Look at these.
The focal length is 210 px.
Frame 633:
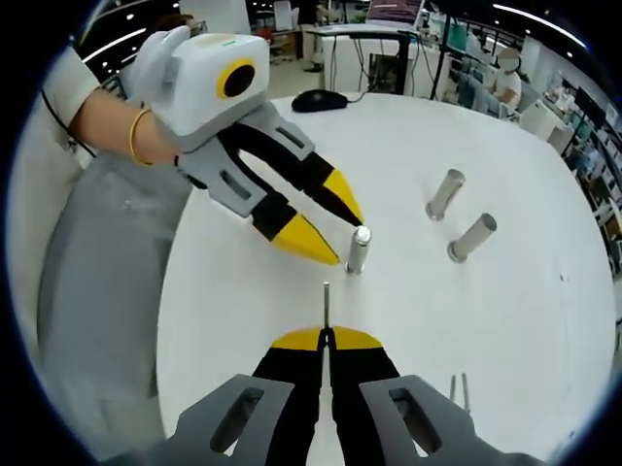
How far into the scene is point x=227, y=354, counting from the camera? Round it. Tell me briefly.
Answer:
Somewhere near 16 centimeters.
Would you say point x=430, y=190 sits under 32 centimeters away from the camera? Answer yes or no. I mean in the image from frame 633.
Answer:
Yes
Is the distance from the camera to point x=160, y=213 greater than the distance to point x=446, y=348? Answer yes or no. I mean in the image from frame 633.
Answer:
Yes
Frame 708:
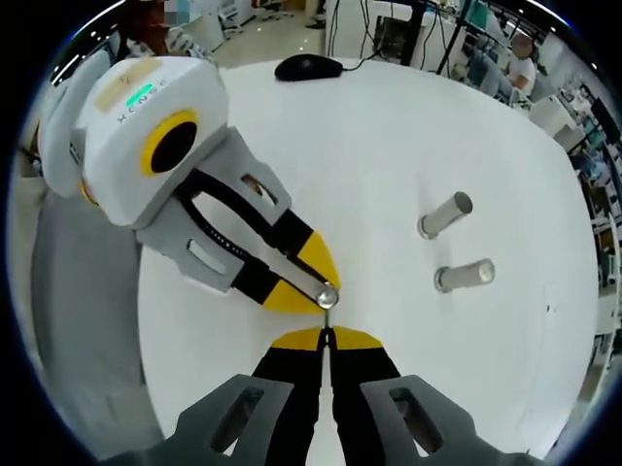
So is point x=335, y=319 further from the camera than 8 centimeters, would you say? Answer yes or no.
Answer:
Yes
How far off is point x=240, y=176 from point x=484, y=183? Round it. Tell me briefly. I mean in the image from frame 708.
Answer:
Close to 29 centimeters.
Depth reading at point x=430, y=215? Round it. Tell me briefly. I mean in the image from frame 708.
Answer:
Depth: 18 centimeters.
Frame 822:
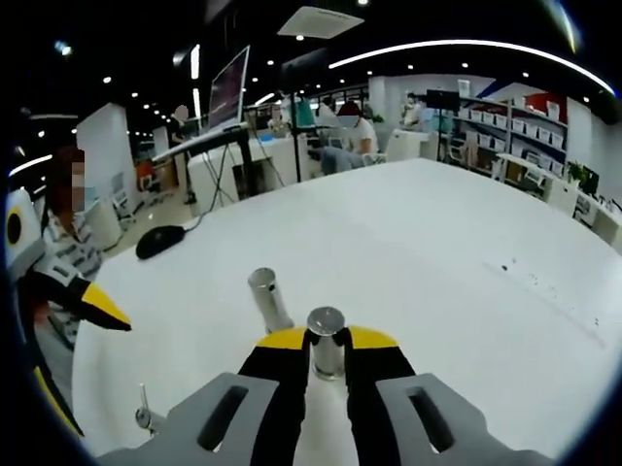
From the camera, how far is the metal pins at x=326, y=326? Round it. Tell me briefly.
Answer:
Depth: 10 centimeters.
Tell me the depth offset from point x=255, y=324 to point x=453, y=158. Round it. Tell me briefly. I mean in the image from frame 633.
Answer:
10 centimeters, approximately.
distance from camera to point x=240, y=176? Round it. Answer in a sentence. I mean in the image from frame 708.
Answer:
That's 11 centimeters.
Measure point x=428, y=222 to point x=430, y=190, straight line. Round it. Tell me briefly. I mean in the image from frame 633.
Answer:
roughly 5 centimeters
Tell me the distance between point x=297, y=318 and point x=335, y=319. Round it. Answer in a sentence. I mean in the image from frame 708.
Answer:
I get 3 centimeters.
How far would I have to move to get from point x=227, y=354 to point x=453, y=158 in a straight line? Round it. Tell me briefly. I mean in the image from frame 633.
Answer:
About 40 centimeters.
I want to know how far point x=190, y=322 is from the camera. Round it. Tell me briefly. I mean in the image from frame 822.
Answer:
Close to 17 centimeters.
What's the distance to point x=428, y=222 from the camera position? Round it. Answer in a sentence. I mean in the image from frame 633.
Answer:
Its depth is about 21 centimeters.
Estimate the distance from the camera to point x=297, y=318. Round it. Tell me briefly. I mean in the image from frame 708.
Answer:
Depth: 17 centimeters.
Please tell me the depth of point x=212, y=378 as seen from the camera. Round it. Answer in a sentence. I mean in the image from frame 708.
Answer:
The camera is 15 centimeters from point x=212, y=378.
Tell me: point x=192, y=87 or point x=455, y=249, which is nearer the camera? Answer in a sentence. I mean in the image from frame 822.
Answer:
The closer one is point x=455, y=249.
